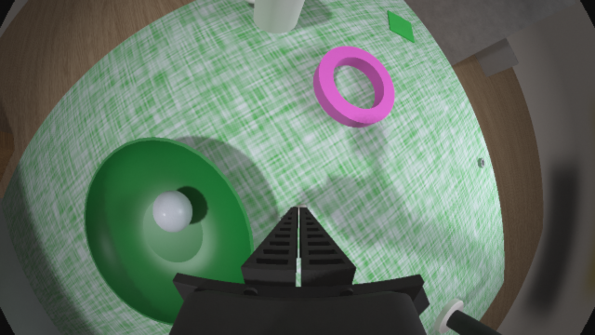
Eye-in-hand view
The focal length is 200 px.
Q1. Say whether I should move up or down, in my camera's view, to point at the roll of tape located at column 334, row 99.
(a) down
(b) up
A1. b

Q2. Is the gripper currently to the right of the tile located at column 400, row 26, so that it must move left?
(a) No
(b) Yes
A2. a

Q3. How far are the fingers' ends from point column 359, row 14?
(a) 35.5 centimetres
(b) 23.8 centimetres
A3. a

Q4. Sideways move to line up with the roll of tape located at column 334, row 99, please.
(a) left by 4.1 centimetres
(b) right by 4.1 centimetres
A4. b

